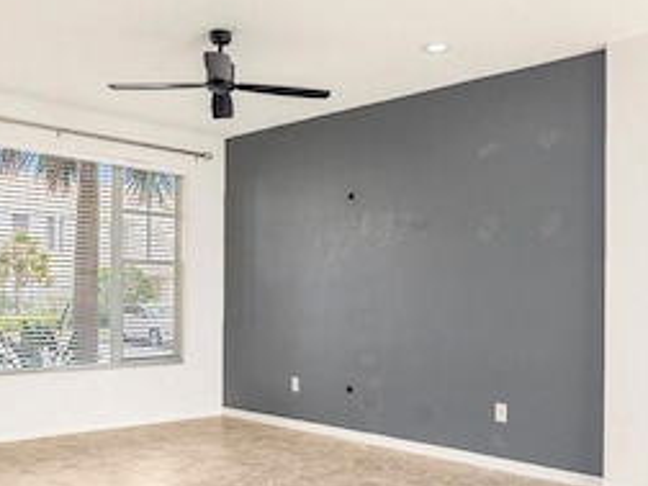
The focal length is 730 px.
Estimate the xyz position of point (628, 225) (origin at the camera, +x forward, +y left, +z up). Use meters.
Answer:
(4.44, -1.82, 0.09)

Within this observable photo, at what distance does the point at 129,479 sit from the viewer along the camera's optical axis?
449cm

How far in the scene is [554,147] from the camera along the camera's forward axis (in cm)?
491

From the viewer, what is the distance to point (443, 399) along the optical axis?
5.34 meters

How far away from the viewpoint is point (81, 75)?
5.25m

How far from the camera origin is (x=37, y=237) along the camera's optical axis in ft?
19.3

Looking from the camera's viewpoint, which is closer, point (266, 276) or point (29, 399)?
point (29, 399)

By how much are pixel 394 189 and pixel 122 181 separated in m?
2.47

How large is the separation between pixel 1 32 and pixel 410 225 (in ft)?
10.2

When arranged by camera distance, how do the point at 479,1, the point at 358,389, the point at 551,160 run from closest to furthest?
the point at 479,1
the point at 551,160
the point at 358,389

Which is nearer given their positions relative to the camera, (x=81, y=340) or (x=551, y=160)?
(x=551, y=160)

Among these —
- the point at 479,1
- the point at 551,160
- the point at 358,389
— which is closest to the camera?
the point at 479,1

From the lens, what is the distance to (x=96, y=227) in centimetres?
631

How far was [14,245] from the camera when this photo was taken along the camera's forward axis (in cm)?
574

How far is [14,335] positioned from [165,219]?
1.80 metres

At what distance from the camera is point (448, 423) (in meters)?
5.29

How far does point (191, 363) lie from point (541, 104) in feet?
12.9

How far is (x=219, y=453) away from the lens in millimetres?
5310

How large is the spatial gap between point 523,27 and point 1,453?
179 inches

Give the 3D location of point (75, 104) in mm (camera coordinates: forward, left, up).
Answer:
(6020, 2049, 1118)

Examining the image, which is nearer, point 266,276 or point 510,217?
point 510,217

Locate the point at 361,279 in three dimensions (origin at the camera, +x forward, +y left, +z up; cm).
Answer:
(599, -30, -32)

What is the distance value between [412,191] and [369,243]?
22.9 inches
